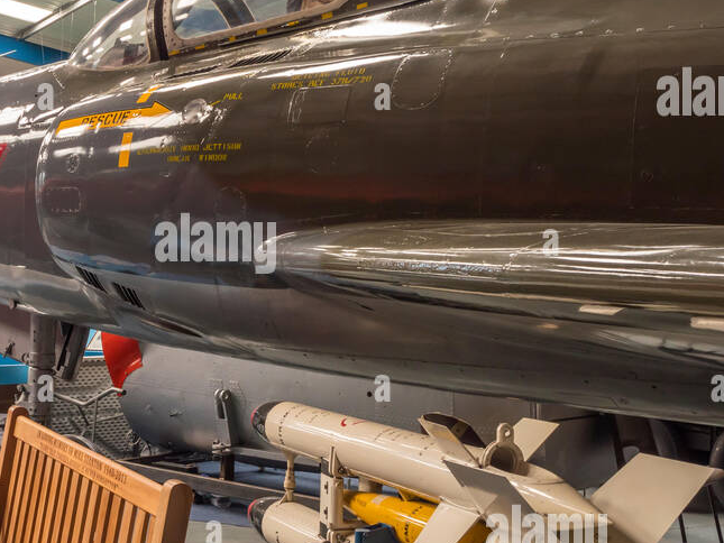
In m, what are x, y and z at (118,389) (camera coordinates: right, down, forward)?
(-2.20, 1.08, 8.25)

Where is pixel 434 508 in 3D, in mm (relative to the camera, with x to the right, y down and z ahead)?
(347, 1164, 4661)

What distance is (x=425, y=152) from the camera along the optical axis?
2645 millimetres

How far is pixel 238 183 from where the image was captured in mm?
2894

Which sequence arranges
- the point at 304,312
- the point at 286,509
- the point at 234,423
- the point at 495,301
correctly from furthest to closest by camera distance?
the point at 234,423 → the point at 286,509 → the point at 304,312 → the point at 495,301

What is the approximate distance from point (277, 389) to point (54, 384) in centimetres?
287

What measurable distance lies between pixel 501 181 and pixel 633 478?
2.00 m

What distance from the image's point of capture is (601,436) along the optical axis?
6.75 metres

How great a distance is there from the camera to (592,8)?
2623mm

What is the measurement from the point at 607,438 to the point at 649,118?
184 inches

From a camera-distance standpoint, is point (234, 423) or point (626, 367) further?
point (234, 423)

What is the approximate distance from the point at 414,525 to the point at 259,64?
2533 millimetres

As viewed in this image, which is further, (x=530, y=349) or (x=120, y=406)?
(x=120, y=406)

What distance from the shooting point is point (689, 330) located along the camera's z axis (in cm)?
194

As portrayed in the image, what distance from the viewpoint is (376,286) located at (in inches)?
95.0

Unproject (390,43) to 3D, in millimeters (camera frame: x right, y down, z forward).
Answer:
(75, -673, 2827)

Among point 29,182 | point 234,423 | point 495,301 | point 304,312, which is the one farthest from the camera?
point 234,423

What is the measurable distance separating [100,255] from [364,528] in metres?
1.99

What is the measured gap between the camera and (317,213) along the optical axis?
2.77m

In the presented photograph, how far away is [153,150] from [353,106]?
0.74 m

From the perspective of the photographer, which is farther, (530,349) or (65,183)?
(65,183)

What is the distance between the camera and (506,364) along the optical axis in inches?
102

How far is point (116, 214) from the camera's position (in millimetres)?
3160
